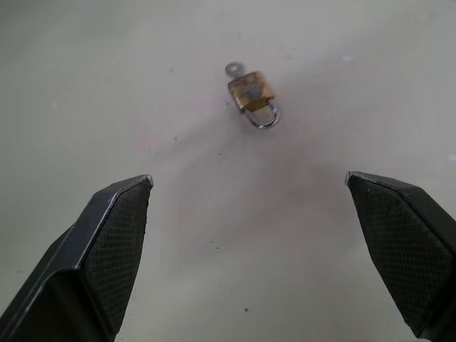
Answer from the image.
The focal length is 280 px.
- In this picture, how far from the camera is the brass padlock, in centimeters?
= 16.9
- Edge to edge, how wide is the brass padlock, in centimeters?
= 2.3
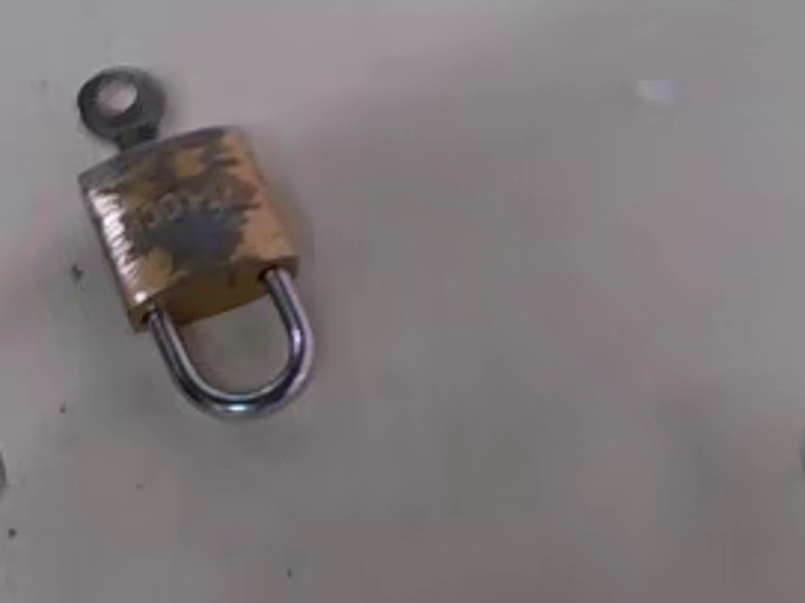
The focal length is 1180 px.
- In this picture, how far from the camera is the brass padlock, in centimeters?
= 14.8
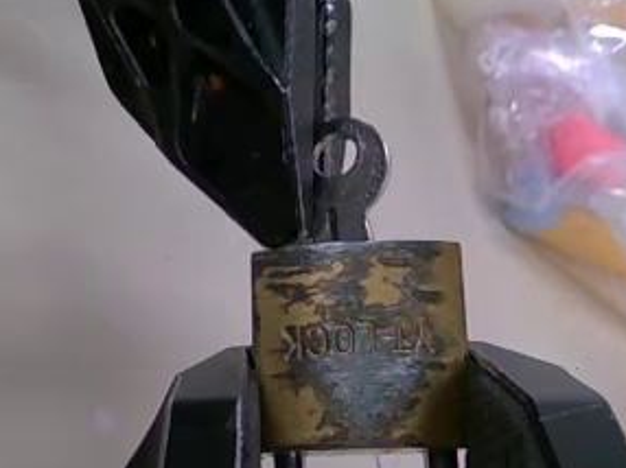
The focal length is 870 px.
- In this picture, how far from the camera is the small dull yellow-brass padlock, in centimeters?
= 9.8
